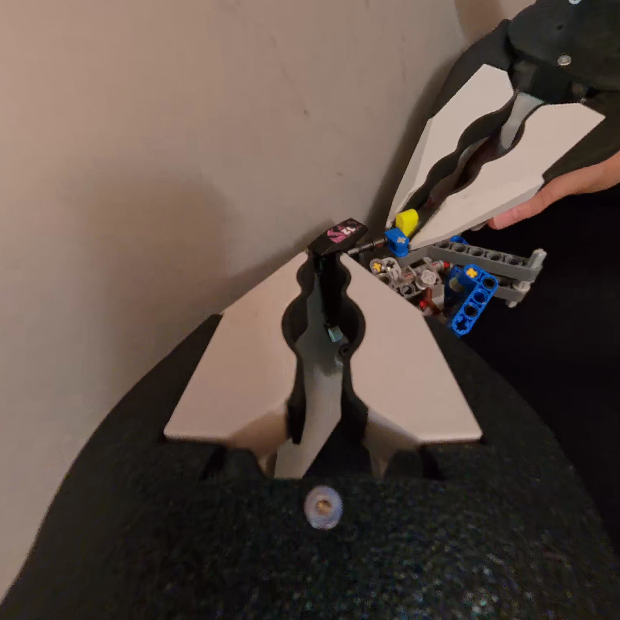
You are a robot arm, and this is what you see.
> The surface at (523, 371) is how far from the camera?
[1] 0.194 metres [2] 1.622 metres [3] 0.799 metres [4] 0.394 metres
1
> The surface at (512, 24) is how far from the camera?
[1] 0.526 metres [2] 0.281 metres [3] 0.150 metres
3
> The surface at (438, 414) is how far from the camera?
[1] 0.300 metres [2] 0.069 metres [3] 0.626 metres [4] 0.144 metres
2
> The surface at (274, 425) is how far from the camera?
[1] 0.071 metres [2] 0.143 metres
1
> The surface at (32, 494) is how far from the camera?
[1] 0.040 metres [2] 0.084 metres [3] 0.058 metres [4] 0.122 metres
4
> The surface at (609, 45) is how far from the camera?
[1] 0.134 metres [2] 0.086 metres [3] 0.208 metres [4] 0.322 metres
1
